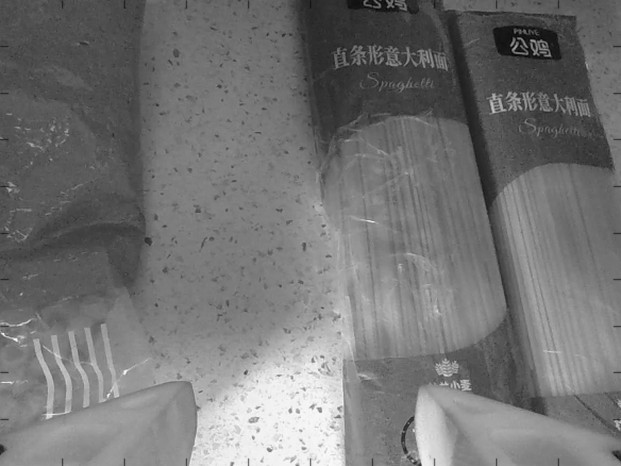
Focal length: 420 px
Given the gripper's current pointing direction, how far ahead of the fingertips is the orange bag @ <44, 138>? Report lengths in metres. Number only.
0.088

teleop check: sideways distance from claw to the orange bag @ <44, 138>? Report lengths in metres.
0.099 to the left

